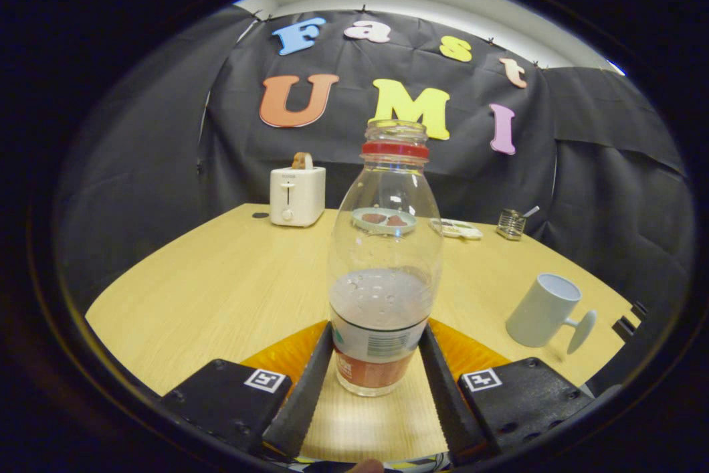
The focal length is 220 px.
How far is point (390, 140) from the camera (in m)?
0.090
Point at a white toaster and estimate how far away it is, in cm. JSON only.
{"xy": [295, 182], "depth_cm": 49.3}
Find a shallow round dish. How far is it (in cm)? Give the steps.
Location: (372, 227)
Opposite edges: (352, 216), (415, 225)
Size in the image = √((415 − 352)² + (225 − 216)²) = 64 px
Physical size ≈ 2.8 cm
Depth = focal length × physical size / size in the image = 220 × 2.8 / 64 = 9.6 cm
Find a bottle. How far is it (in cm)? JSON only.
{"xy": [384, 264], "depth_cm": 9.5}
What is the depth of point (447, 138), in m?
0.792
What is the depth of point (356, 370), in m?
0.123
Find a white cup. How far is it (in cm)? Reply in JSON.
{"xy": [539, 316], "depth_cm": 20.5}
